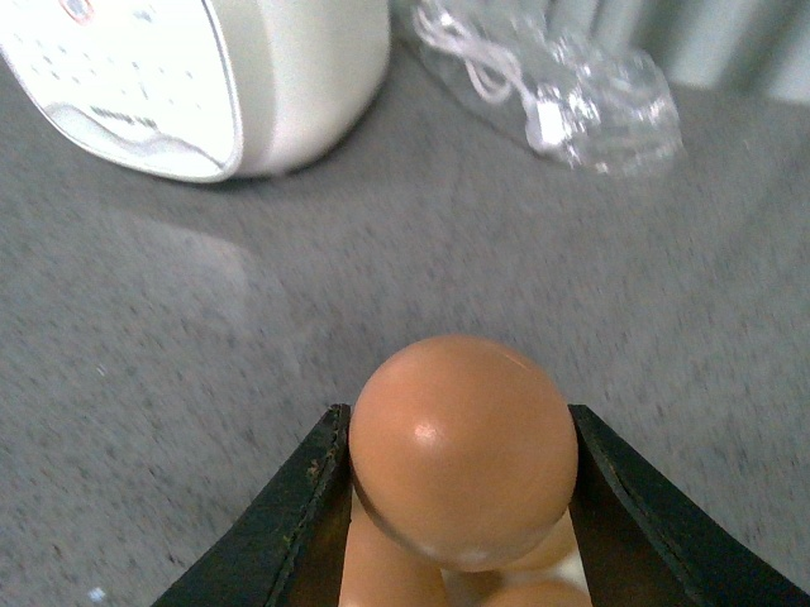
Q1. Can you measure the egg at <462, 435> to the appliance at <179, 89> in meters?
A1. I'd say 0.259 m.

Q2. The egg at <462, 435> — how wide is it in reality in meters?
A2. Around 0.040 m across.

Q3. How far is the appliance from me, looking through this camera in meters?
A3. 0.260 m or so.

